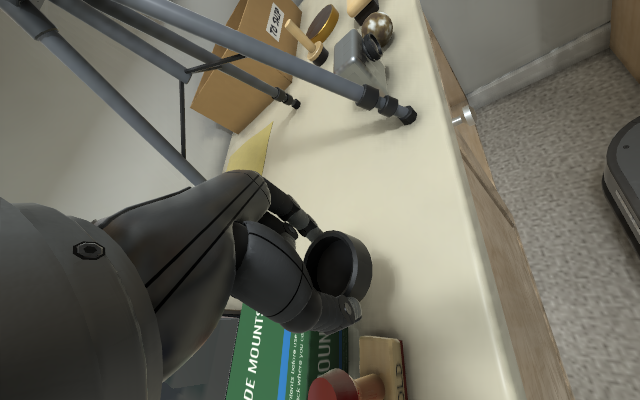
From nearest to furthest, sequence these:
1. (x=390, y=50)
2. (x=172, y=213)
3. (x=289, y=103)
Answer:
1. (x=172, y=213)
2. (x=390, y=50)
3. (x=289, y=103)

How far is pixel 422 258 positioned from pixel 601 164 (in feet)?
3.04

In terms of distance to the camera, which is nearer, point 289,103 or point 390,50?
point 390,50

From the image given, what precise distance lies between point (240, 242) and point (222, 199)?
1.6 centimetres

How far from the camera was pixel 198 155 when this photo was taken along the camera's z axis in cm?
66.1

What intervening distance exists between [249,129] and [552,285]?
0.99 m

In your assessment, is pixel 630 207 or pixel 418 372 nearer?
pixel 418 372

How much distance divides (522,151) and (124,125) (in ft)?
4.09

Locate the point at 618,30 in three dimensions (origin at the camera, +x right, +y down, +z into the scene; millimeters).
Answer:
(897, -509, 698)

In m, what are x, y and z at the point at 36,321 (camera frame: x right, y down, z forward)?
(-0.033, 0.014, 0.027)

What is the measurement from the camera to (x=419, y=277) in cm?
19.1

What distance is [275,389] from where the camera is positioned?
0.19m

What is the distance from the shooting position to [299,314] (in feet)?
0.28

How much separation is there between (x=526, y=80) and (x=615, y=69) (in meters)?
0.22

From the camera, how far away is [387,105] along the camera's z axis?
0.23 m

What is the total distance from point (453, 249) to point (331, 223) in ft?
0.46

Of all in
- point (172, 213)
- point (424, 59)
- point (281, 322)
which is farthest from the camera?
point (424, 59)

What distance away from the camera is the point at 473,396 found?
0.14m

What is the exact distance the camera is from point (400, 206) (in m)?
0.23

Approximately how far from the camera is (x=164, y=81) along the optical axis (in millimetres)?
651

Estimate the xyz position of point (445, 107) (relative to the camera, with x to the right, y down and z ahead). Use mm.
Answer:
(133, -98, 245)

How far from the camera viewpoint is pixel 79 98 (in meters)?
0.51

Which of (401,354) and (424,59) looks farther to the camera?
(424,59)
